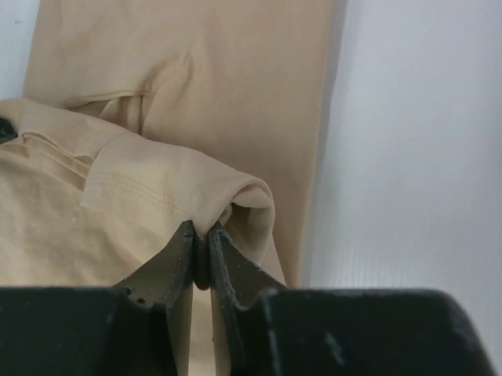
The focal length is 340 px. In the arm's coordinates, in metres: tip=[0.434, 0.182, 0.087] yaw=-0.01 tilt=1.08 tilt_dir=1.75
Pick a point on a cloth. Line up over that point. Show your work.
Cloth: at (87, 191)
Spot straight below the gripper: (239, 233)
Error right in the picture ≈ -0.074 m
Error up in the picture ≈ 0.023 m
Picture right, in the arm's axes = (cos(yaw), sin(yaw)) = (cos(-0.01), sin(-0.01)) = (1.000, -0.010)
Picture up, in the arm's axes = (-sin(yaw), cos(yaw)) = (0.010, 1.000)
Move = error right · picture right + error up · picture up = -0.074 · (1.000, -0.010) + 0.023 · (0.010, 1.000) = (-0.074, 0.024) m
New position = tip + move = (0.434, 0.182) + (-0.074, 0.024) = (0.360, 0.206) m
Distance to move = √((-0.074)² + 0.024²) = 0.078 m
Lined up already (within 0.02 m)? 0.078 ≥ 0.02, so no
